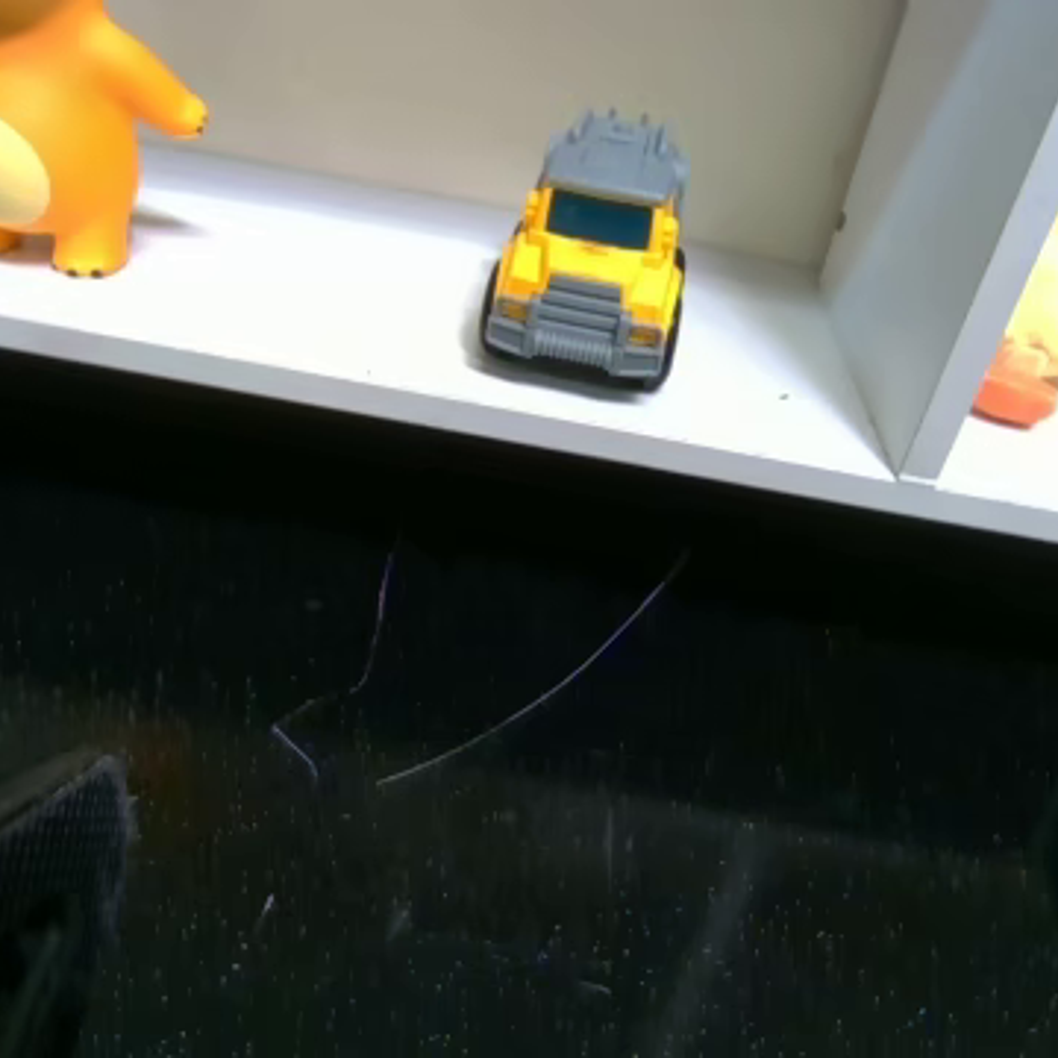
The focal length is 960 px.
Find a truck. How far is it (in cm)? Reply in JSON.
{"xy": [586, 289], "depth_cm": 28.2}
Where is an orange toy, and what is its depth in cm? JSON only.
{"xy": [42, 83], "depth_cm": 29.1}
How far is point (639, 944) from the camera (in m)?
0.259
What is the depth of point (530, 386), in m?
0.307
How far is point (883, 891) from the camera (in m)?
0.286
